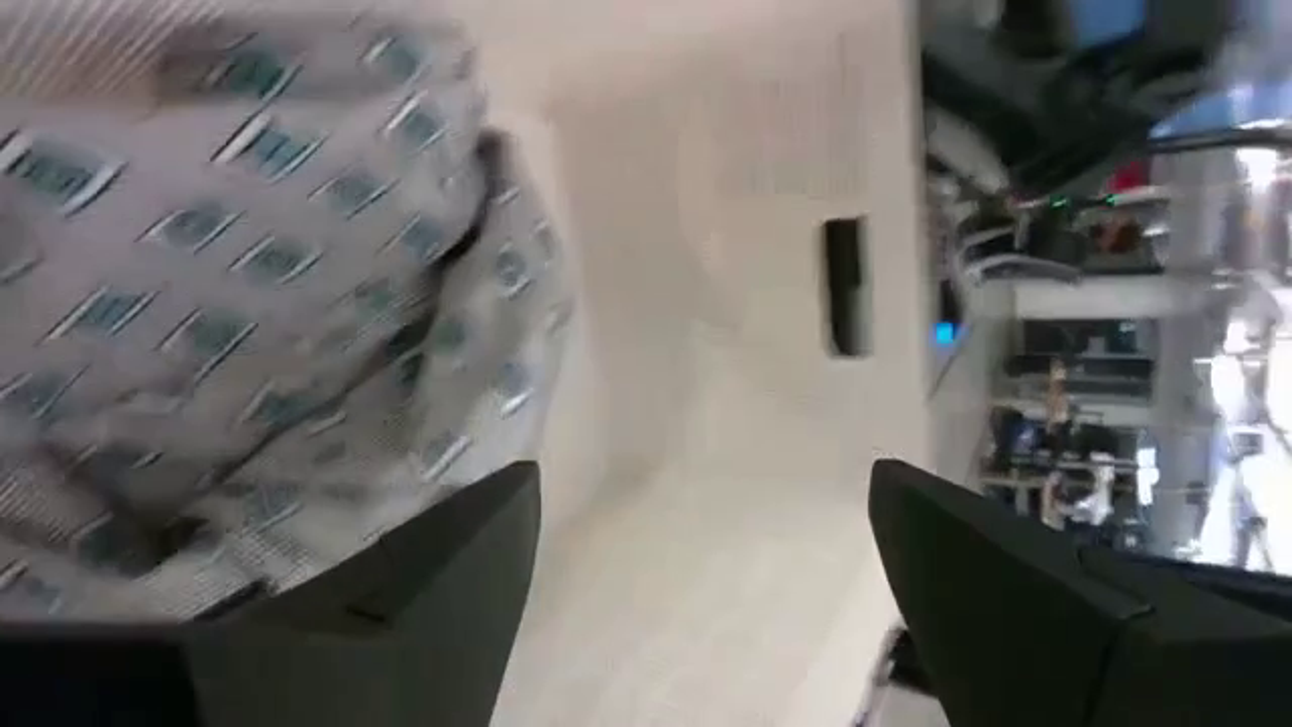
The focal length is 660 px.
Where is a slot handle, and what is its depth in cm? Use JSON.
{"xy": [846, 285], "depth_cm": 36.6}
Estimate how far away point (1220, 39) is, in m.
0.353
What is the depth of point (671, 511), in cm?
44.7
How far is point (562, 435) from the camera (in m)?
0.419
